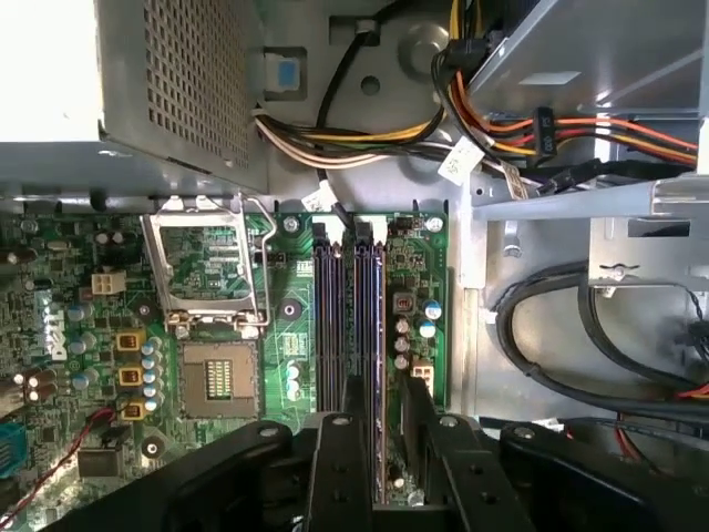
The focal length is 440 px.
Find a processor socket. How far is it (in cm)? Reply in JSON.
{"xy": [216, 378], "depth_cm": 22.6}
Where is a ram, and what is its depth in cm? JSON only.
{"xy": [379, 367], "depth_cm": 21.1}
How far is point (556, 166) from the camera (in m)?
0.220
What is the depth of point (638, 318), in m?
0.241
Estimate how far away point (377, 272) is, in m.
0.212
